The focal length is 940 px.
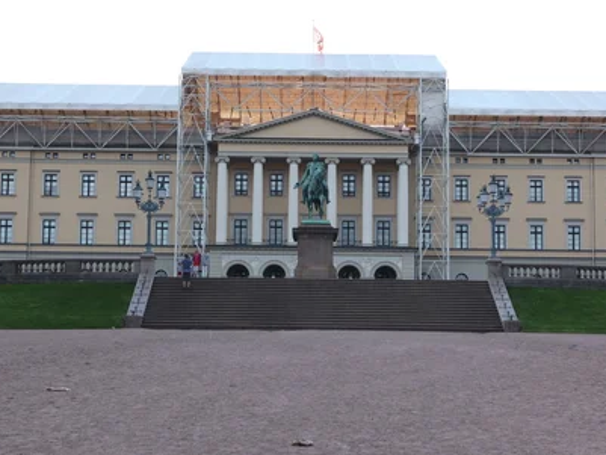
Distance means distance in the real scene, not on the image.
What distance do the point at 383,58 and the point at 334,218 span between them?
1349 cm

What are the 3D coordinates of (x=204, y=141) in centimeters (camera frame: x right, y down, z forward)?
(-720, -632, 6883)

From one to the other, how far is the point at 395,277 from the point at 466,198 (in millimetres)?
10318

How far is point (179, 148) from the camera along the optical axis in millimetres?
66100

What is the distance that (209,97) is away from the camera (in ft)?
222

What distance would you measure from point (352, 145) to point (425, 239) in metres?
9.07

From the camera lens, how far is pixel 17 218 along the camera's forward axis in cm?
7237

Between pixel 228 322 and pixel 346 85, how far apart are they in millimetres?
38549

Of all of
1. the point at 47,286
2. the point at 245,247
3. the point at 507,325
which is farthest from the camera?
the point at 245,247

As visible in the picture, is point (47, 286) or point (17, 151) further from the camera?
point (17, 151)

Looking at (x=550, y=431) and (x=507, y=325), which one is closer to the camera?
(x=550, y=431)

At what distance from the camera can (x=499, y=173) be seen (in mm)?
72955

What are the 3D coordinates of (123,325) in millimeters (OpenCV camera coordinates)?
(-6089, 3326, 31778)

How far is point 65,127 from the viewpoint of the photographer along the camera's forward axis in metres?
72.6

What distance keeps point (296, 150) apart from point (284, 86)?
4838 millimetres

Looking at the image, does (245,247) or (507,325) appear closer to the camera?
(507,325)

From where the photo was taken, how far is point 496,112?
235ft

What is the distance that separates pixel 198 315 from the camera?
109 feet

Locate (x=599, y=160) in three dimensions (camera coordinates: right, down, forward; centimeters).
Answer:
(2324, -522, 7307)

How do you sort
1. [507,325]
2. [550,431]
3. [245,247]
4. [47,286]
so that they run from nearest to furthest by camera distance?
[550,431] → [507,325] → [47,286] → [245,247]

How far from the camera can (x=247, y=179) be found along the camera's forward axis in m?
72.8

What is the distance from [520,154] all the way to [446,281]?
121 ft

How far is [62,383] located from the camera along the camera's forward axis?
14.9 meters
